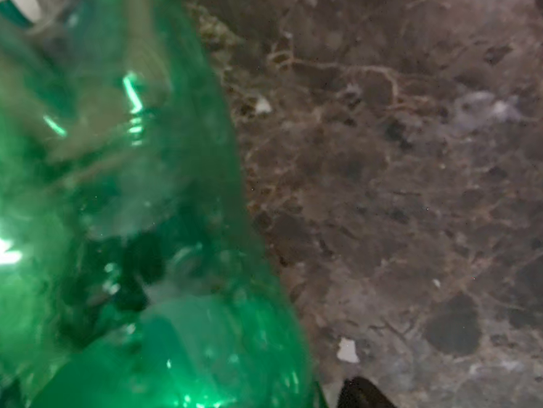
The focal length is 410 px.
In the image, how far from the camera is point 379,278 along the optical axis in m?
0.124

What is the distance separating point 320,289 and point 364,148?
3.7 cm

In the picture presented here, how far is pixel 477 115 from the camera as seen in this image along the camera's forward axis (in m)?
0.119

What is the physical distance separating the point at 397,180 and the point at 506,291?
0.044m

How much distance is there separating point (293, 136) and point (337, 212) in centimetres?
2.2

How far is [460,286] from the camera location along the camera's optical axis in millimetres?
130

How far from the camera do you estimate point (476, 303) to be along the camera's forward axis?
0.434 feet

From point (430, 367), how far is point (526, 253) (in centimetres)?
3.9

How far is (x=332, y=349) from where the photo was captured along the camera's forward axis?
0.125 m

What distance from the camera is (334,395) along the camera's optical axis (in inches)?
5.06

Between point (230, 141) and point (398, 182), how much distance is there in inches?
1.81

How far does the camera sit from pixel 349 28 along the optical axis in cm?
10.6

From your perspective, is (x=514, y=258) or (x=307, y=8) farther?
(x=514, y=258)

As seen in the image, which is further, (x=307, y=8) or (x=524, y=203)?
(x=524, y=203)

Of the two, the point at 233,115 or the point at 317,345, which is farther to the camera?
the point at 317,345

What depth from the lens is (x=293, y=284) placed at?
11.8 centimetres

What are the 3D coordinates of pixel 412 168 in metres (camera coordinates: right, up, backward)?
(0.035, 0.009, -0.119)

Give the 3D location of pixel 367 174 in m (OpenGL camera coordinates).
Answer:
(0.023, 0.007, -0.116)

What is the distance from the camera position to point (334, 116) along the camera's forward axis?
11.0cm

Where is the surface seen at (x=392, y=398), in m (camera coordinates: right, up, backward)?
(0.032, -0.051, -0.133)

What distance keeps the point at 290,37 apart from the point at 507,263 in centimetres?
8.3
